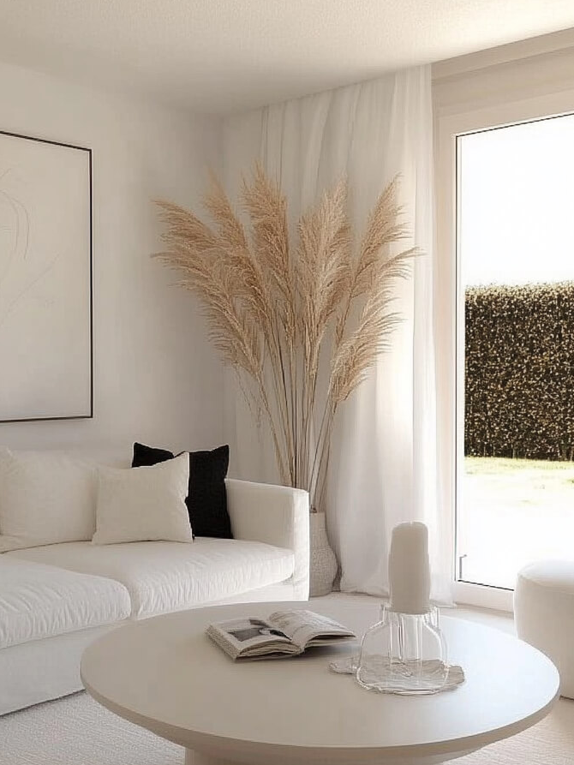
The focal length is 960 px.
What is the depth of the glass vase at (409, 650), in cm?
230.9
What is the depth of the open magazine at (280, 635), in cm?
245.1
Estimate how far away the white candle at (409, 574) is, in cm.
216.8
